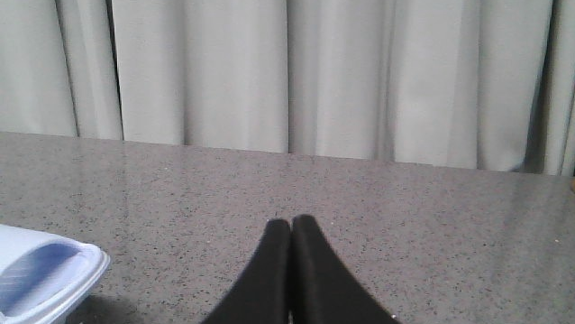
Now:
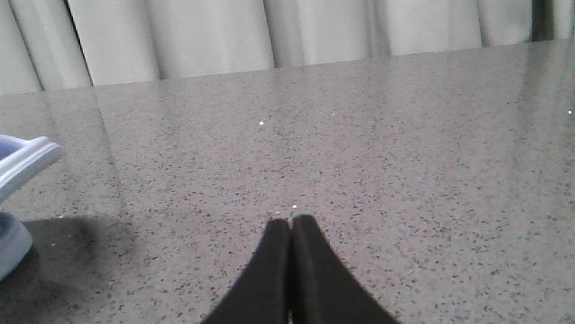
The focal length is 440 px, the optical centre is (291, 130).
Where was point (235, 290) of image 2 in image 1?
on the gripper
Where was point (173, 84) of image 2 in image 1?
[195, 151]
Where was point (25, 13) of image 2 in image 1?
[77, 68]
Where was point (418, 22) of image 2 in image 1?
[422, 136]
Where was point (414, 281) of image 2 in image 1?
out of view
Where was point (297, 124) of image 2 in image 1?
hidden
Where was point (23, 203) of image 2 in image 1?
hidden
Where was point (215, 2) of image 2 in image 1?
[246, 88]
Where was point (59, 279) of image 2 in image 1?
out of view
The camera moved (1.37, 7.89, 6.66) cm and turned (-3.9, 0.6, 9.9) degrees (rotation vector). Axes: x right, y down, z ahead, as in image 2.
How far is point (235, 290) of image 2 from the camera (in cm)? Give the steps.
Match in image 1: it moves with the camera, so can't triangulate
Estimated depth: about 8.0 cm
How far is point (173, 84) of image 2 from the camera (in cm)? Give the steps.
Match in image 1: (195, 151)
Lens distortion: small
With the camera's turn undone = (195, 151) rotated by (3.9, -0.6, -9.9) degrees = (193, 138)
Parallax in y = 138 - 84 = 54 px
Pixels from centre = 138 - 130 = 8 px
Depth = (focal length * move down - pixels from centre * move ahead) / parallax = (440 * 7.89 - 8 * 6.66) / 54 = (3471.6 - 53.28) / 54 = 3418.32 / 54 = 63.3 cm
